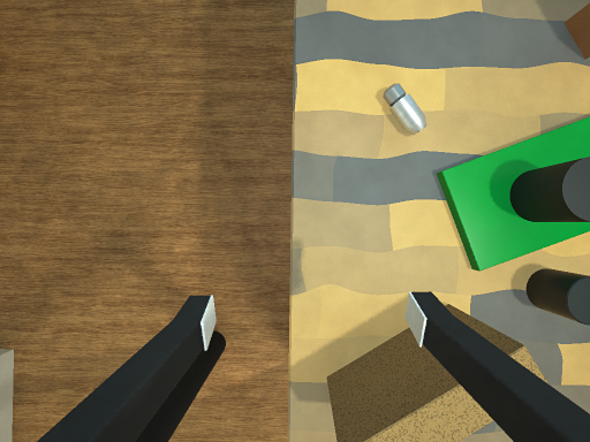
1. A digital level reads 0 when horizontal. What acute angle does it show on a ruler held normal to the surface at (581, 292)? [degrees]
90 deg
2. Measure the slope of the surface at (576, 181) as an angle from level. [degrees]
0 deg
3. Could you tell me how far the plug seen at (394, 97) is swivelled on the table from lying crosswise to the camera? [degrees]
55 deg
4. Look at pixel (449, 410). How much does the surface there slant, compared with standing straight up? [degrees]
90 deg
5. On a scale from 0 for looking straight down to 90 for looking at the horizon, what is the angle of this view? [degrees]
1 deg
